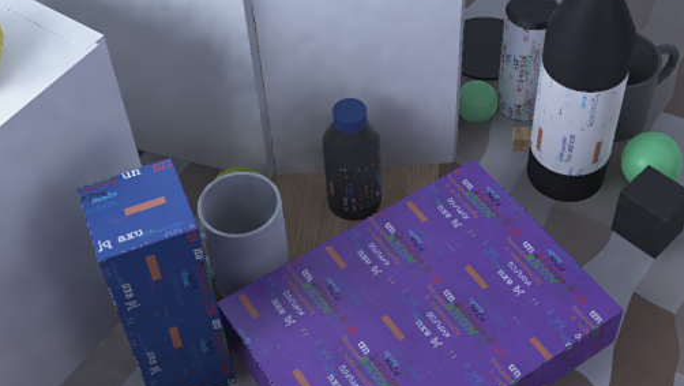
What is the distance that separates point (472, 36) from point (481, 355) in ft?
1.398

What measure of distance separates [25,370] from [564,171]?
0.496 metres

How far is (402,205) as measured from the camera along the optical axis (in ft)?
3.058

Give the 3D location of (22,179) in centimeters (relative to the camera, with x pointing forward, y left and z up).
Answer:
(73.9, 22.2, 1.0)

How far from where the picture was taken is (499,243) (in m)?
0.901

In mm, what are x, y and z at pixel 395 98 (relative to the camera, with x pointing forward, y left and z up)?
(953, -49, 86)

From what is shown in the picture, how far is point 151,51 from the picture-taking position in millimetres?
928

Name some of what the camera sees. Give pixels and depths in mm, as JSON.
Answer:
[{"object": "bottle", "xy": [352, 161], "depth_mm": 921}, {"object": "block", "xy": [651, 212], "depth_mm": 908}, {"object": "box", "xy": [160, 281], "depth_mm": 746}]

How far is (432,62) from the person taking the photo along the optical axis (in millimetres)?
919

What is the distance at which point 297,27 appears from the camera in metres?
0.880

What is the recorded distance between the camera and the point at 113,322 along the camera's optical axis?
0.923 metres

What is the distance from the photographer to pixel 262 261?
2.908 feet

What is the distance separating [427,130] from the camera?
98.8 cm
